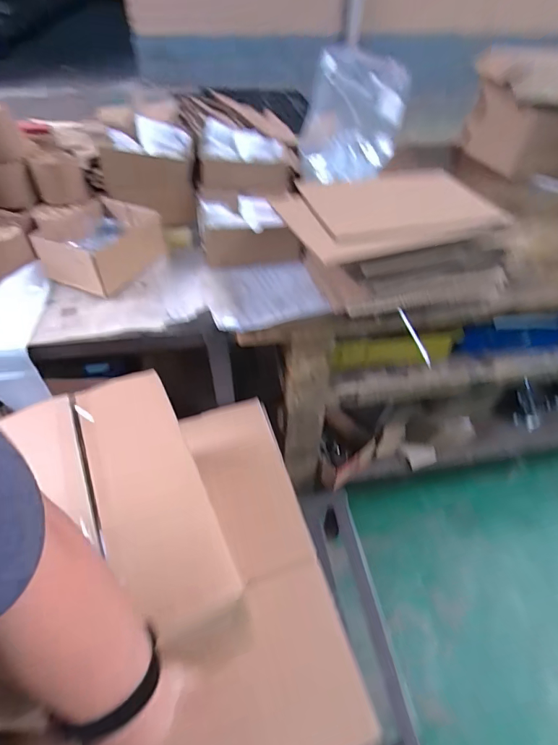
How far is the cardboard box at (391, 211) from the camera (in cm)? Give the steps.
Edges: (291, 231), (501, 208)
Physical span ≈ 36.8 cm
Apparent span = √((501 - 291)² + (231 - 208)²) = 211 px
Focal length ≈ 400 px
Distance = focal length · physical span / apparent span = 400 · 36.8 / 211 = 69.8 cm
